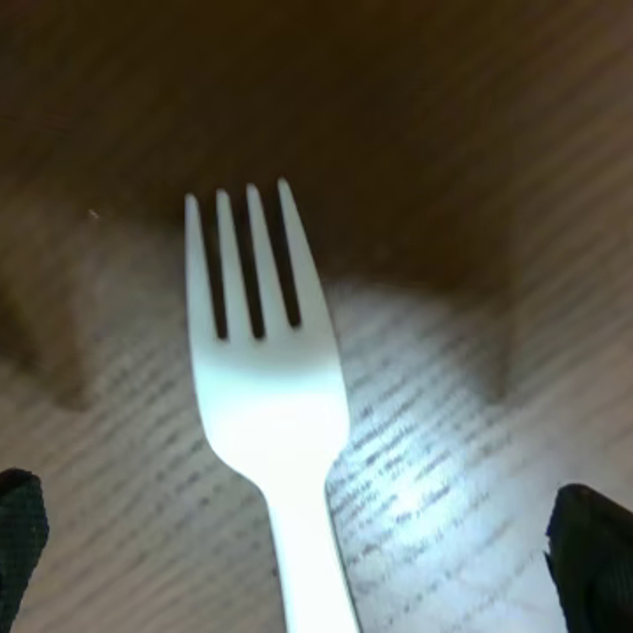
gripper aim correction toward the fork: 3 millimeters left, then 19 millimeters up
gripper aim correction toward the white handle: 5 millimeters right, then 34 millimeters down
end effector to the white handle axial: 16 millimeters
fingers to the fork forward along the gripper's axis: 9 millimeters
